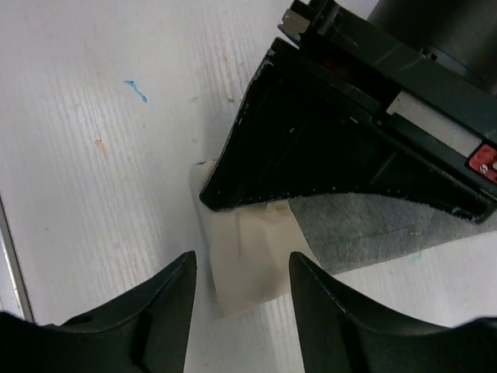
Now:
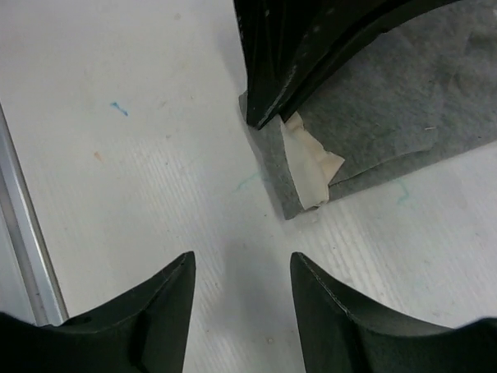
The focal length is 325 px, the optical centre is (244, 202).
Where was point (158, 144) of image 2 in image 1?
[181, 147]
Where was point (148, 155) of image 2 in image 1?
[165, 158]
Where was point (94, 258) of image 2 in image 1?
[80, 270]
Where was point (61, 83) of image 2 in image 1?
[57, 33]
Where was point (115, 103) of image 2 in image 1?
[132, 83]
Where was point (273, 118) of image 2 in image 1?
moved
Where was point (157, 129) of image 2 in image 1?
[181, 128]
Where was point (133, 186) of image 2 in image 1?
[142, 191]
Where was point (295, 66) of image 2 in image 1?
moved
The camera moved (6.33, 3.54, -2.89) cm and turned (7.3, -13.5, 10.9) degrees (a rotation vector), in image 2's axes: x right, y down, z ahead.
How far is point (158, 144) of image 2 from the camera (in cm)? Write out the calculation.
In image 1: (181, 147)
Lens distortion: small
Corrected for the turn = (181, 147) rotated by (-7.3, 13.5, -10.9) degrees = (253, 195)
Shift in x = 253 - 158 = 95 px
Pixels from centre = 253 - 244 = 9 px
Depth = (focal length * move right - pixels from centre * move ahead) / shift = (325 * 6.33 - 9 * (-2.89)) / 95 = (2057.25 - (-26.01)) / 95 = 2083.26 / 95 = 21.9 cm
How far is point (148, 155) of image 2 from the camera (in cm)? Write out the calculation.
In image 1: (165, 158)
Lens distortion: small
Corrected for the turn = (165, 158) rotated by (-7.3, 13.5, -10.9) degrees = (240, 208)
Shift in x = 240 - 148 = 92 px
Pixels from centre = 240 - 244 = -4 px
Depth = (focal length * move right - pixels from centre * move ahead) / shift = (325 * 6.33 - (-4) * (-2.89)) / 92 = (2057.25 - 11.56) / 92 = 2045.69 / 92 = 22.2 cm
